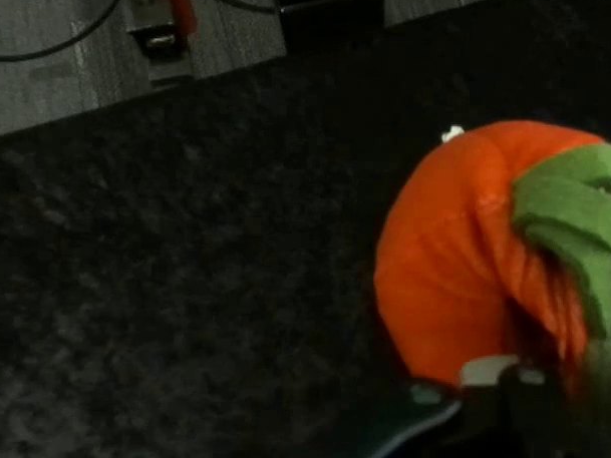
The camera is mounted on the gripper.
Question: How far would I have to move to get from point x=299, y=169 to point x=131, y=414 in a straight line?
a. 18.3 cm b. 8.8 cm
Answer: b

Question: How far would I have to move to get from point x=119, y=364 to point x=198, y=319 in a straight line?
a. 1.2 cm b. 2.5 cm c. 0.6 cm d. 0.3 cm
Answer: b

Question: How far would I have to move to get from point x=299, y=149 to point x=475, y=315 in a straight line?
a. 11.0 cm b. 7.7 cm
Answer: a

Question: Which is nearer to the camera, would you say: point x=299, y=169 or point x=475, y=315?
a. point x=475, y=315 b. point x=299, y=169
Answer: a

